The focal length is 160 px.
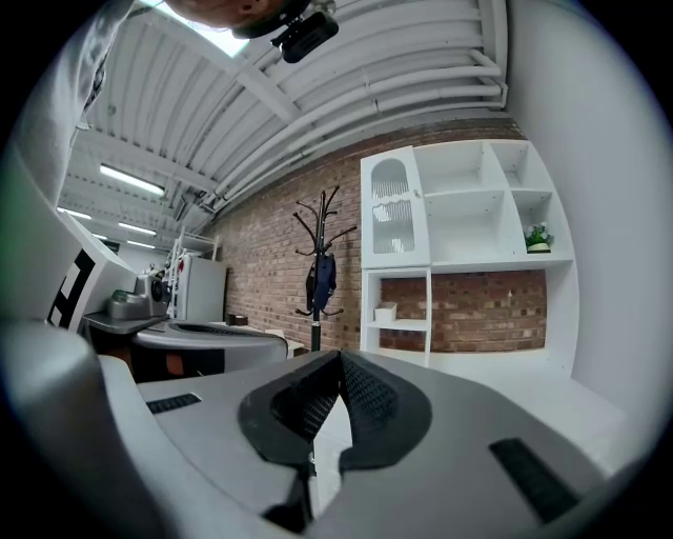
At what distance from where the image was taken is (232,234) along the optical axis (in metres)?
2.17

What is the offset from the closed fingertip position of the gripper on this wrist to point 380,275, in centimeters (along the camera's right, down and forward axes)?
(21.2, -2.2, 69.3)

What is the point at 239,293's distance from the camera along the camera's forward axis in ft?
5.92

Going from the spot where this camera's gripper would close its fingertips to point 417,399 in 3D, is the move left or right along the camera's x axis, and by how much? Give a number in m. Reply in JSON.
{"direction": "right", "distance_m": 0.037}

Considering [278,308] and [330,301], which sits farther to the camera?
[278,308]

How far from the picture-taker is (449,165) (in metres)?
0.74

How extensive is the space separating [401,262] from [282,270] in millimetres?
1156

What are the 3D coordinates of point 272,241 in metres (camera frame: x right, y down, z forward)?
(-0.724, -0.297, 1.609)

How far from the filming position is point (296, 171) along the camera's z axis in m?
1.66

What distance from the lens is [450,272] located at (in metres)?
0.72

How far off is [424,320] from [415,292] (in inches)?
6.87

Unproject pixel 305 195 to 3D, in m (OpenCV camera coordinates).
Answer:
(-0.350, -0.744, 1.487)

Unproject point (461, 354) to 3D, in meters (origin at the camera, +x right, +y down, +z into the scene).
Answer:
(0.632, 0.445, 0.652)

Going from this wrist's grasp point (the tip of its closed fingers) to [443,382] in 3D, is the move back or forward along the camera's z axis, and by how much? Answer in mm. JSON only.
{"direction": "back", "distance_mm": 50}

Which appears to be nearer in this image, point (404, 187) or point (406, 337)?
point (404, 187)

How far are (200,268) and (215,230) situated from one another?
1.56 metres

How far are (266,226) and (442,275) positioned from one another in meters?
1.78

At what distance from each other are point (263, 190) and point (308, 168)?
818 mm

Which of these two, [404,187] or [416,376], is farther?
[404,187]

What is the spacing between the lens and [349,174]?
49.90 inches

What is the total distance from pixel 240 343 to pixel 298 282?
4.237 ft

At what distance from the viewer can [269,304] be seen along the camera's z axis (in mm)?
1480

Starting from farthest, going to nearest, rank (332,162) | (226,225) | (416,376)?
(226,225), (332,162), (416,376)

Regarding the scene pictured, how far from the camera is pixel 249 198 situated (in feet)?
6.91

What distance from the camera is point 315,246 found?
0.86 metres

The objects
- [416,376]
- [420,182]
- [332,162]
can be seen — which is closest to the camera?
[416,376]

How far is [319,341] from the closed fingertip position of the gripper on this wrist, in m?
0.77
